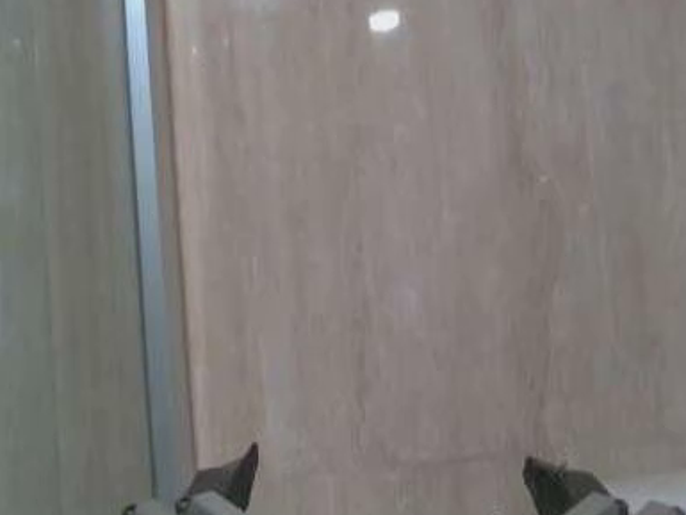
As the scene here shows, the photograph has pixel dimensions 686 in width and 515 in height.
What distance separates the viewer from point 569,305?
0.548 metres

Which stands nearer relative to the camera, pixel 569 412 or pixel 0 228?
pixel 569 412

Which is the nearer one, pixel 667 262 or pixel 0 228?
pixel 667 262

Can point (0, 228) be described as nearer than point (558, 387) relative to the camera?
No

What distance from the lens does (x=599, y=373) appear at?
1.756 feet

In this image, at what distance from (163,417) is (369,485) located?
0.212m

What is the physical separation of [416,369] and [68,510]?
0.360m

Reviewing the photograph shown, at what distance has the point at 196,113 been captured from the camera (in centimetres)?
63.1

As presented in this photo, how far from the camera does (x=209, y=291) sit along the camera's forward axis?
0.601 metres

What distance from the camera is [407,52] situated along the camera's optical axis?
0.606 meters

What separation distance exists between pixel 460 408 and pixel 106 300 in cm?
37.1

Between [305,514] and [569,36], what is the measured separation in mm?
443

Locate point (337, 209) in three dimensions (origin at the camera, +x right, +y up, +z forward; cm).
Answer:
(-0.7, 3.6, 59.4)

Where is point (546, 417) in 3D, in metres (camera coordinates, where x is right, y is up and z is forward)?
(0.191, -0.114, 0.535)

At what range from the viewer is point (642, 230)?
0.550 meters

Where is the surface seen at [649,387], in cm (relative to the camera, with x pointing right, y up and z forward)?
(28.7, -9.2, 52.8)

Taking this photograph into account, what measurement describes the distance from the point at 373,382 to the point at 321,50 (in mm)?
265

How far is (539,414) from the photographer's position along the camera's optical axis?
0.537m

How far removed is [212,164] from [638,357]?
44.9 cm

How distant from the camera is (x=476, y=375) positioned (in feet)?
1.807

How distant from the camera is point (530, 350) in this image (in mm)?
547
